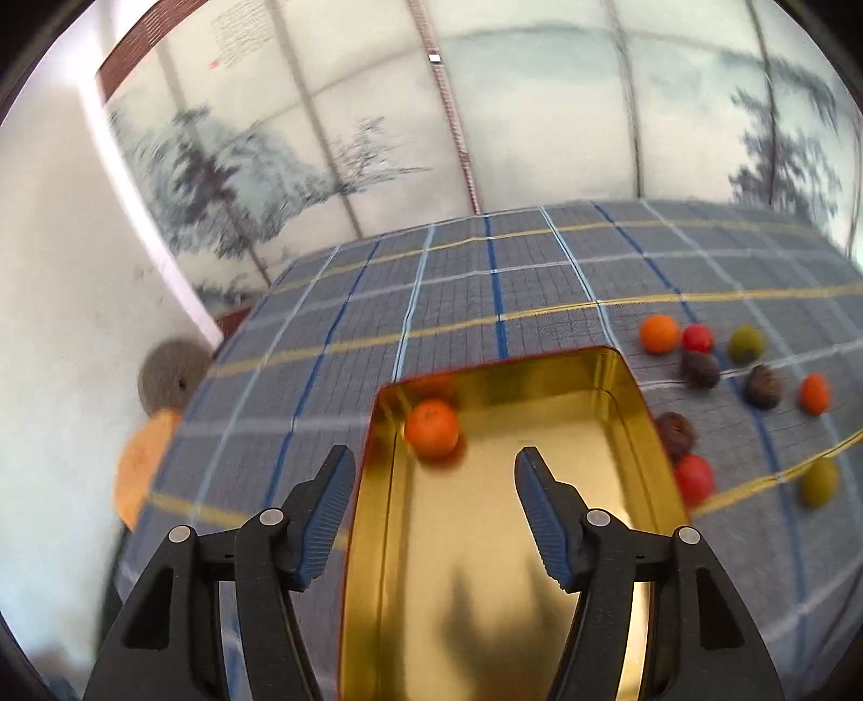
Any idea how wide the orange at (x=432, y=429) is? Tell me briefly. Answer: 3.8 centimeters wide.
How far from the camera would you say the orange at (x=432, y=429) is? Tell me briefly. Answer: 22.2 centimeters or so.
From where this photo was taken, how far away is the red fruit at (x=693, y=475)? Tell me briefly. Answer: Somewhere near 14.4 centimeters.
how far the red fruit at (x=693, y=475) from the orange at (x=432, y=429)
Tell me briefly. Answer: My estimate is 17.6 centimeters.
